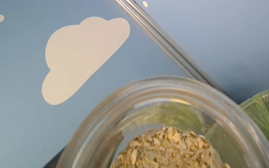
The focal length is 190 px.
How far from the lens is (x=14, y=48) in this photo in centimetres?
54.3

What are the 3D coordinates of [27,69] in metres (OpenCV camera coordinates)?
(-0.278, -0.042, 0.545)

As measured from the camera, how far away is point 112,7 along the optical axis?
607mm

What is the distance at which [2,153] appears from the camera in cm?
52.2

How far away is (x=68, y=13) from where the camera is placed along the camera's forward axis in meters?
0.578

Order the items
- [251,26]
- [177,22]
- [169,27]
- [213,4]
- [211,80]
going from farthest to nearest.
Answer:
[211,80] > [169,27] > [177,22] > [213,4] > [251,26]

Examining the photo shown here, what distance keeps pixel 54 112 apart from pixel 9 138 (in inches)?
4.06

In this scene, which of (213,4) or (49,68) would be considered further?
(49,68)

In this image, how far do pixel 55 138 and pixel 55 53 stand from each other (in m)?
0.208

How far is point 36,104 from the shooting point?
54.3cm

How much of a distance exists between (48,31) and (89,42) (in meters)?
0.114

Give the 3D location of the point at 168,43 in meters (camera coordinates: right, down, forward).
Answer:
(0.118, -0.128, 0.611)

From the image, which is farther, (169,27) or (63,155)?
(169,27)

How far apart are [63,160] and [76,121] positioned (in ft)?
1.644

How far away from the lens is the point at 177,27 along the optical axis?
21.25 inches

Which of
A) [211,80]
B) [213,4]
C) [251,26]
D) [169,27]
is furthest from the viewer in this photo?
[211,80]

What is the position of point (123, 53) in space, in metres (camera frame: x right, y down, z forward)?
(-0.031, -0.094, 0.602)

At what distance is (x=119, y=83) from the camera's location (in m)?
0.589

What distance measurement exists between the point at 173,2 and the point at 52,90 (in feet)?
1.290

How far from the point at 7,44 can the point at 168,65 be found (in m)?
0.459

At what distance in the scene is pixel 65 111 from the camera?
1.820 feet

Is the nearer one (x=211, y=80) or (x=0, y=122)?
(x=0, y=122)

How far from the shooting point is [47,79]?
21.72 inches
